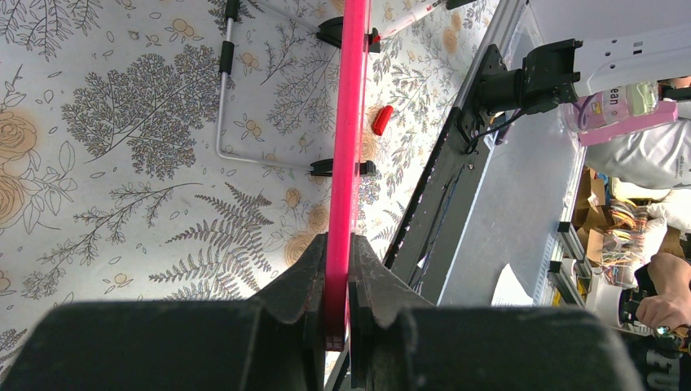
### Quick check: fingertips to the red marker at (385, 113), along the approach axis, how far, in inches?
10.9 inches

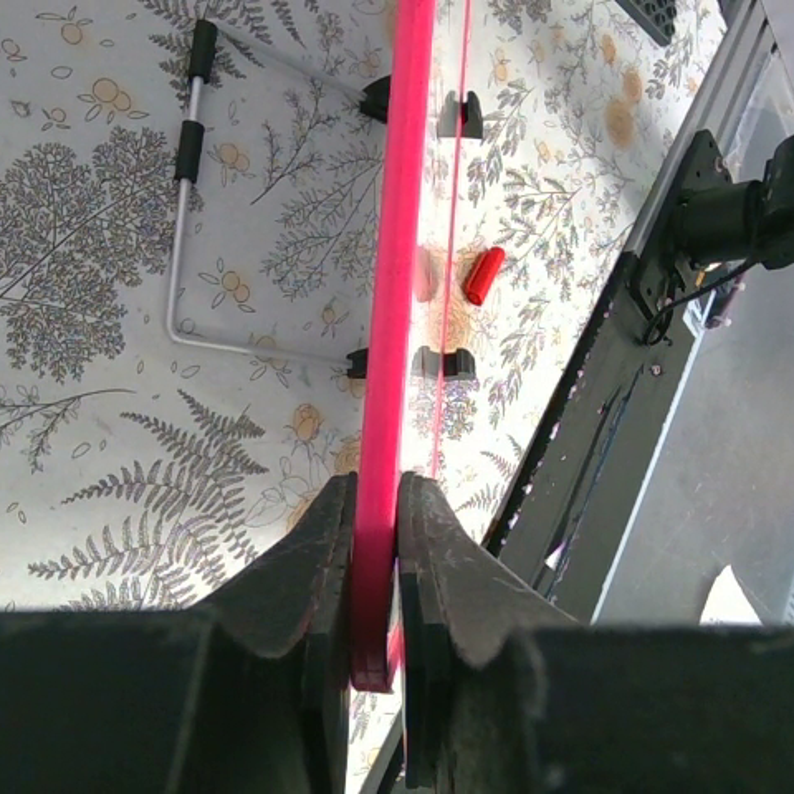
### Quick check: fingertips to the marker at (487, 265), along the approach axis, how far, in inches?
10.8 inches

